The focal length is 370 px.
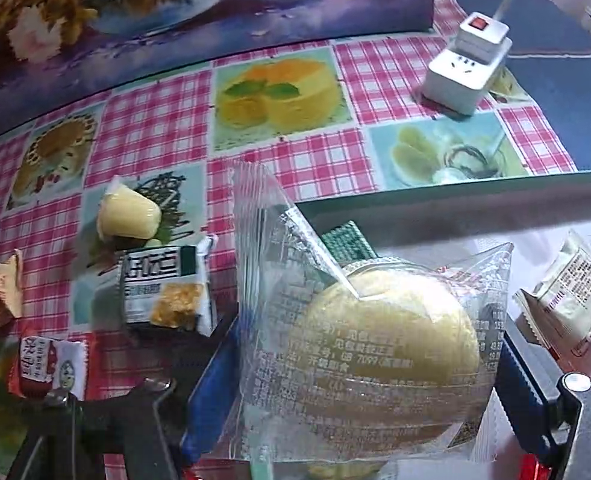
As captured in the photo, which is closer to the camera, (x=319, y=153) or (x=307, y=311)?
(x=307, y=311)

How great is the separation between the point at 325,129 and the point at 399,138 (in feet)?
0.187

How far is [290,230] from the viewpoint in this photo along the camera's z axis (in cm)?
9.6

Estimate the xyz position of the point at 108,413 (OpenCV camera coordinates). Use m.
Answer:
(-0.047, 0.041, 0.074)

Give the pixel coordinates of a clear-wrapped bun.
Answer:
(383, 358)

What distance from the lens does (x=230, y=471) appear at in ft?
0.586

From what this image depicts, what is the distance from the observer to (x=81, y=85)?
13.42 inches

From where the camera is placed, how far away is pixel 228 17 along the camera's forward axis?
311 mm

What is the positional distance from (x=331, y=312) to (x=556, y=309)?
157 mm

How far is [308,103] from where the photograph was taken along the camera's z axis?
0.292 metres

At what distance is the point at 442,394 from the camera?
0.085m

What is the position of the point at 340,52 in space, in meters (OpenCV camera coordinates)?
(0.039, -0.182, 0.323)

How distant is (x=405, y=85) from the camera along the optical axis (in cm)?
29.2

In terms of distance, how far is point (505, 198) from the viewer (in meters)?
0.213

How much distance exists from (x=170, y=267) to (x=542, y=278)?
231mm

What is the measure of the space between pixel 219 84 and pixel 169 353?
0.239 meters

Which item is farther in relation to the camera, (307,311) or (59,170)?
(59,170)

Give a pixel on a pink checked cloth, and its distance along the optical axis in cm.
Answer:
(154,135), 30.1 cm

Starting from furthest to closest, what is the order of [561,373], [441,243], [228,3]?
[228,3], [441,243], [561,373]
